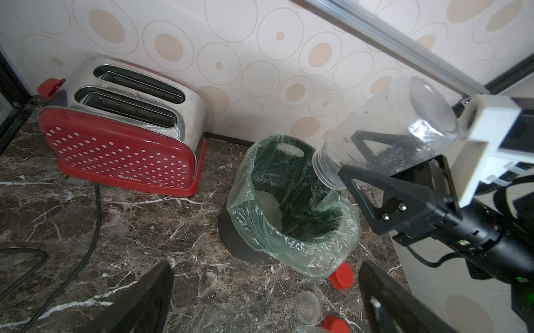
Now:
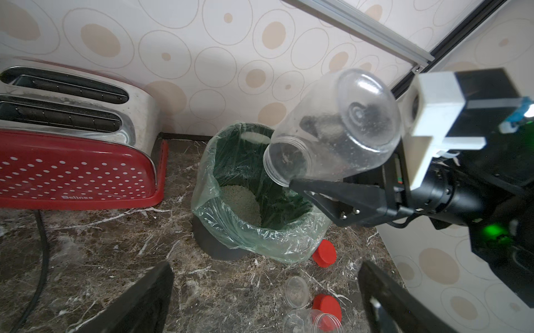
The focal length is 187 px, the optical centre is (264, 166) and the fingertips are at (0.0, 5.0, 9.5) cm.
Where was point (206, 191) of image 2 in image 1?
[243, 193]
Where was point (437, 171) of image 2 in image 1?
[486, 208]
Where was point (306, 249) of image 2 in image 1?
[328, 266]
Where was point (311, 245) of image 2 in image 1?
[333, 263]
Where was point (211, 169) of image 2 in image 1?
[249, 174]
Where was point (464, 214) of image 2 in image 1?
[508, 267]
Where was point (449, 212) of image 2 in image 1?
[491, 258]
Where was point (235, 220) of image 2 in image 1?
[266, 224]
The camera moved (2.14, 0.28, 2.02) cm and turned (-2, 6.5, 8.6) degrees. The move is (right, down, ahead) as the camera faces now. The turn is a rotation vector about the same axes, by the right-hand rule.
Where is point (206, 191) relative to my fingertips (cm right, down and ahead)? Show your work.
In image 1: (243, 193)
Lens distortion: small
Without the rotation = (243, 193) rotated by (2, -6.5, -8.6) degrees = (225, 191)
Shift in x = 225 - 206 = 19 px
Pixels from centre = 225 - 264 = -39 px
Depth = (focal length * move right - pixels from centre * move ahead) / shift = (187 * 2.14 - (-39) * 2.02) / 19 = (400.18 - (-78.78)) / 19 = 478.96 / 19 = 25.2 cm
Right of the camera ~ -7.9 cm
Down from the camera ~ 3.1 cm
From the fingertips = (right, down, depth) - fingertips = (-7.9, 3.1, 25.2) - (0.0, 5.0, 9.5) = (-7.9, -1.9, 15.7) cm
Would closing now pinch that exact spot? no
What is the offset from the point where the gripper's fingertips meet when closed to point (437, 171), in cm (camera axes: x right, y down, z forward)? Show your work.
In image 1: (486, 208)
Lens distortion: small
Without the rotation = (486, 208) rotated by (2, -6.5, -8.6) degrees = (443, 169)
Shift in x = 443 - 437 = 6 px, too small to triangulate
Estimated depth ~ 18.9 cm
Right of the camera ~ 17.6 cm
Down from the camera ~ 0.4 cm
From the fingertips = (right, down, depth) - fingertips = (17.6, 0.4, 18.9) - (0.0, 5.0, 9.5) = (17.6, -4.6, 9.4) cm
Would closing now pinch that exact spot? no
